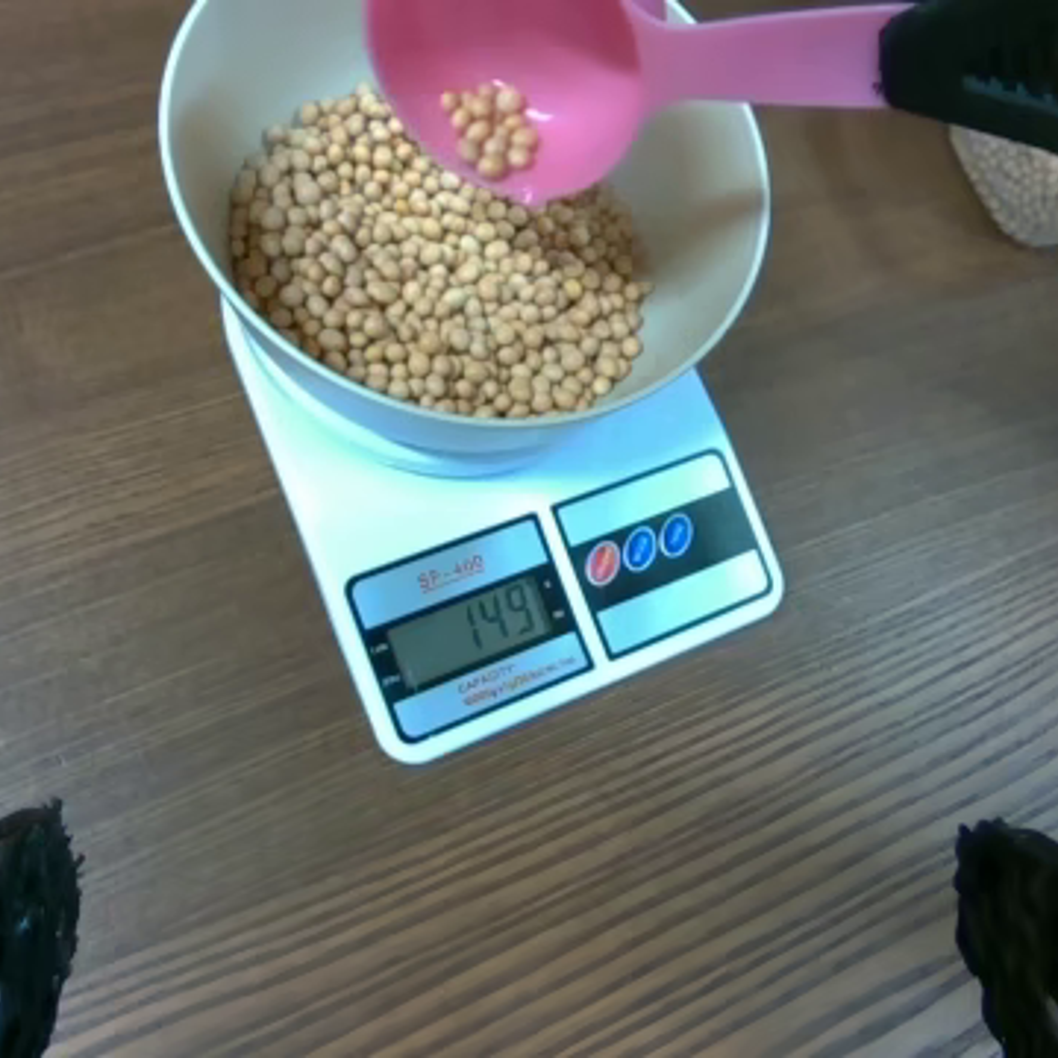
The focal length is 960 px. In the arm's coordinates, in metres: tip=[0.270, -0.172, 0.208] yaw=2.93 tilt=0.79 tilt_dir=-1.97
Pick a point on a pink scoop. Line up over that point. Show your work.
Pink scoop: pixel (601, 63)
Where the gripper would land: (401, 844)
Offset right in the image ~ 0.029 m
Offset up in the image ~ 0.182 m
Image right, in the arm's axes = (cos(yaw), sin(yaw)) = (cos(2.93), sin(2.93)) = (-0.978, 0.210)
Image up, in the arm's axes = (-sin(yaw), cos(yaw)) = (-0.210, -0.978)
Move = offset right * image right + offset up * image up = 0.029 * (-0.978, 0.210) + 0.182 * (-0.210, -0.978) = (-0.067, -0.172) m
Target = tip + move = (0.270, -0.172) + (-0.067, -0.172) = (0.203, -0.344) m
Length of the move = sqrt((-0.067)**2 + (-0.172)**2) = 0.185 m
Lined up to begin with (within 0.02 m)? 0.185 >= 0.02, so no
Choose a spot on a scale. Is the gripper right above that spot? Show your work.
Scale: pixel (527, 577)
Where the gripper would land: (401, 844)
Offset right in the image ~ 0.036 m
Offset up in the image ~ 0.085 m
Image right, in the arm's axes = (cos(yaw), sin(yaw)) = (cos(2.93), sin(2.93)) = (-0.978, 0.210)
Image up, in the arm's axes = (-sin(yaw), cos(yaw)) = (-0.210, -0.978)
Move = offset right * image right + offset up * image up = 0.036 * (-0.978, 0.210) + 0.085 * (-0.210, -0.978) = (-0.053, -0.076) m
Target = tip + move = (0.270, -0.172) + (-0.053, -0.076) = (0.217, -0.248) m
Length of the move = sqrt((-0.053)**2 + (-0.076)**2) = 0.093 m
Lined up (within 0.02 m)? 0.093 >= 0.02, so no
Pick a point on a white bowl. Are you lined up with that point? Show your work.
White bowl: pixel (265, 57)
Where the gripper would land: (401, 844)
Offset right in the image ~ -0.057 m
Offset up in the image ~ 0.220 m
Image right, in the arm's axes = (cos(yaw), sin(yaw)) = (cos(2.93), sin(2.93)) = (-0.978, 0.210)
Image up, in the arm's axes = (-sin(yaw), cos(yaw)) = (-0.210, -0.978)
Move = offset right * image right + offset up * image up = -0.057 * (-0.978, 0.210) + 0.220 * (-0.210, -0.978) = (0.010, -0.227) m
Target = tip + move = (0.270, -0.172) + (0.010, -0.227) = (0.280, -0.399) m
Length of the move = sqrt(0.010**2 + (-0.227)**2) = 0.227 m
Lined up (within 0.02 m)? 0.227 >= 0.02, so no
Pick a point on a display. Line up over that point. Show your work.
Display: pixel (489, 621)
Where the gripper would land: (401, 844)
Offset right in the image ~ 0.024 m
Offset up in the image ~ 0.071 m
Image right, in the arm's axes = (cos(yaw), sin(yaw)) = (cos(2.93), sin(2.93)) = (-0.978, 0.210)
Image up, in the arm's axes = (-sin(yaw), cos(yaw)) = (-0.210, -0.978)
Move = offset right * image right + offset up * image up = 0.024 * (-0.978, 0.210) + 0.071 * (-0.210, -0.978) = (-0.038, -0.064) m
Target = tip + move = (0.270, -0.172) + (-0.038, -0.064) = (0.232, -0.236) m
Length of the move = sqrt((-0.038)**2 + (-0.064)**2) = 0.074 m
Lined up to begin with (within 0.02 m)? 0.074 >= 0.02, so no
